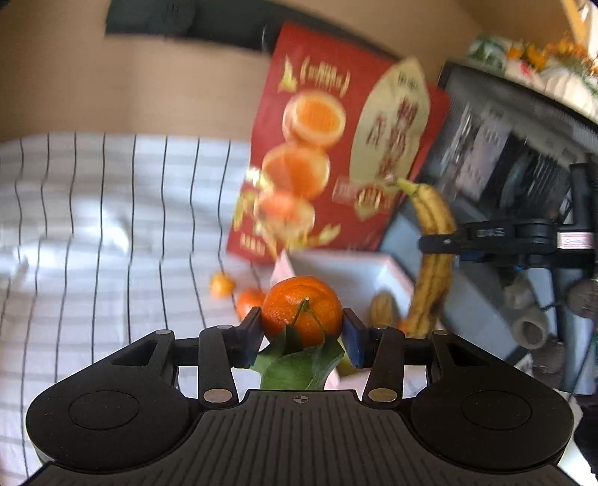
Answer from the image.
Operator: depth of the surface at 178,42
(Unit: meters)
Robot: The scene depth at the surface at 178,42 is 0.260 metres.
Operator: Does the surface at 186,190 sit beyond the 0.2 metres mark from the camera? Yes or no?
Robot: Yes.
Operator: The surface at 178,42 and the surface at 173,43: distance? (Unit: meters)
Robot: The distance separating the surface at 178,42 and the surface at 173,43 is roughly 0.006 metres.
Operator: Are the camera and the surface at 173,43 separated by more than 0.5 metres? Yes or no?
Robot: No.
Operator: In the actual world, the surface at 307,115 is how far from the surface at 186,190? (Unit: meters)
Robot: The actual distance between the surface at 307,115 and the surface at 186,190 is close to 0.213 metres.
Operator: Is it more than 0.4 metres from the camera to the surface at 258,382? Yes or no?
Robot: No.
